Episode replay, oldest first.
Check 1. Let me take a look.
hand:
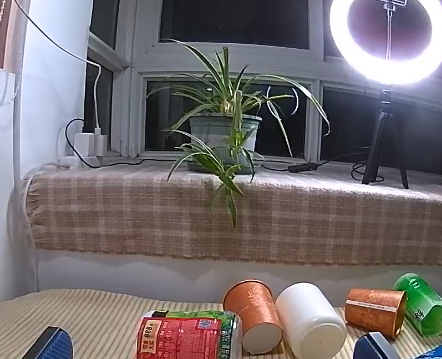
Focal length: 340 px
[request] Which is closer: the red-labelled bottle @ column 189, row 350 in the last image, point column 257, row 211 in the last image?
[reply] Should be the red-labelled bottle @ column 189, row 350 in the last image.
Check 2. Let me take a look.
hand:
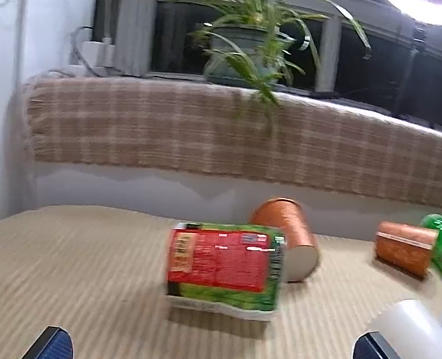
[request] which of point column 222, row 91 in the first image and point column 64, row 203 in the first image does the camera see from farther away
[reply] That's point column 222, row 91 in the first image.
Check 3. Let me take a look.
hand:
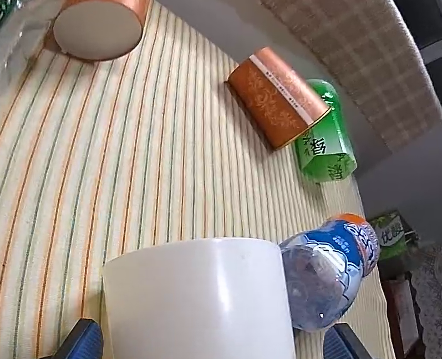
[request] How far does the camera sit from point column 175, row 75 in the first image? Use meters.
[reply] It's about 1.288 m away.
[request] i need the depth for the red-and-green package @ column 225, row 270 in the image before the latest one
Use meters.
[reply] Depth: 0.264 m.
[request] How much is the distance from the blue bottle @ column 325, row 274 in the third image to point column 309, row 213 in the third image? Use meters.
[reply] Close to 0.162 m.
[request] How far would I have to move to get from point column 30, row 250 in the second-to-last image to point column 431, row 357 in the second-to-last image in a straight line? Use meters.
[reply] I'd say 0.414 m.
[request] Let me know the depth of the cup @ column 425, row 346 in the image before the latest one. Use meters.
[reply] I'd estimate 0.184 m.
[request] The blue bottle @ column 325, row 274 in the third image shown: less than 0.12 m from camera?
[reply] Nope
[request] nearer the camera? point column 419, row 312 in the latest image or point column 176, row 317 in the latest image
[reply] The closer one is point column 176, row 317 in the latest image.
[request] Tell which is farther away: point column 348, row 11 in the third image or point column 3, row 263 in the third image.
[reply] Point column 348, row 11 in the third image is deeper.
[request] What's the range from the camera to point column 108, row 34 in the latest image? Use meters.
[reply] Looks like 0.176 m.
